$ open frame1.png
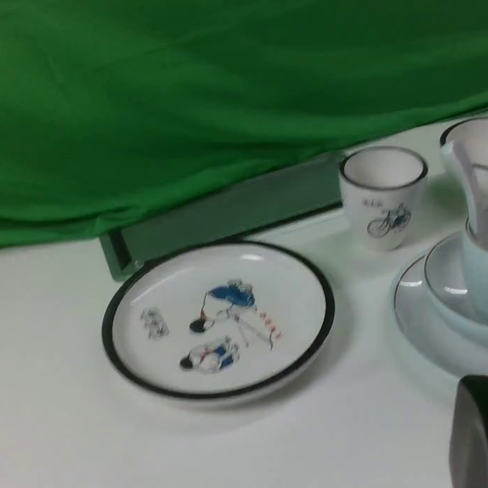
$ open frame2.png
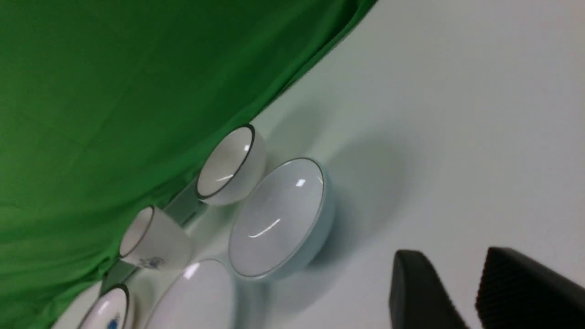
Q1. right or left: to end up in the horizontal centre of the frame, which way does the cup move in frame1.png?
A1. left

